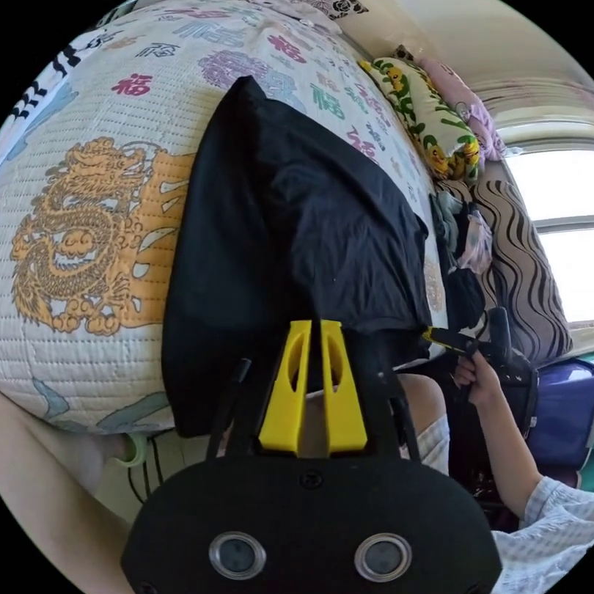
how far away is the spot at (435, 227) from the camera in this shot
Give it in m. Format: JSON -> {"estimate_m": 0.705}
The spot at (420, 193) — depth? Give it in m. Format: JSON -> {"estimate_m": 0.635}
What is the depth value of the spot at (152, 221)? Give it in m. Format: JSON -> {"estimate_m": 0.138}
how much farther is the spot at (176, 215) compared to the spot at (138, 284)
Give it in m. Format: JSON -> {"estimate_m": 0.026}
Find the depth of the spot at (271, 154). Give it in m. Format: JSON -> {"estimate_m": 0.184}
